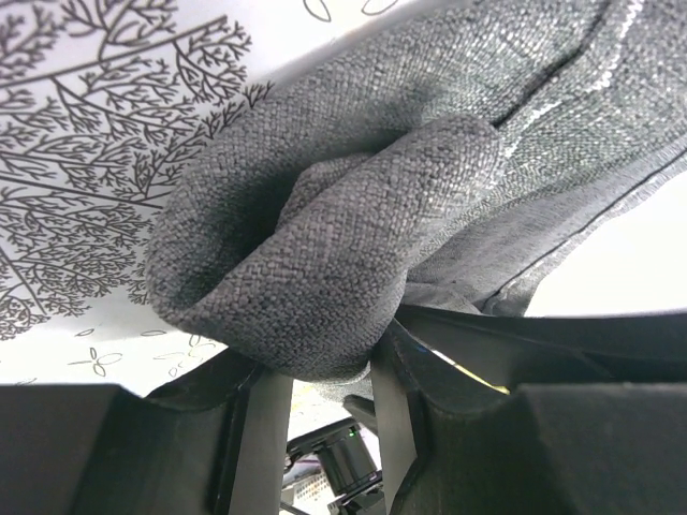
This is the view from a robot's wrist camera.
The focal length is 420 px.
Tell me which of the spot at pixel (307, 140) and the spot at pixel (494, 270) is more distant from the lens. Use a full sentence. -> Ranking the spot at pixel (307, 140) and the spot at pixel (494, 270) by depth, the farther comes out as the spot at pixel (494, 270).
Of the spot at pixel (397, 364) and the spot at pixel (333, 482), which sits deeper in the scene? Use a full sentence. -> Of the spot at pixel (397, 364) and the spot at pixel (333, 482), the more distant from the viewpoint is the spot at pixel (333, 482).
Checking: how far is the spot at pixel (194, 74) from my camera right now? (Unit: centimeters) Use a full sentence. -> Measured from the camera, the spot at pixel (194, 74) is 6.4 cm away.
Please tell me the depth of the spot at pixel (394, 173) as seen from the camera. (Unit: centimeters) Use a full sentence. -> The spot at pixel (394, 173) has a depth from the camera of 8.4 cm.
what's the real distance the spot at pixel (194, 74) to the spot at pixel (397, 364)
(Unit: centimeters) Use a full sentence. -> Going straight from the spot at pixel (194, 74) to the spot at pixel (397, 364) covers 6.7 cm.
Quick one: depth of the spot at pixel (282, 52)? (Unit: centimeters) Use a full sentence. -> From the lens, the spot at pixel (282, 52) is about 6.8 cm away.
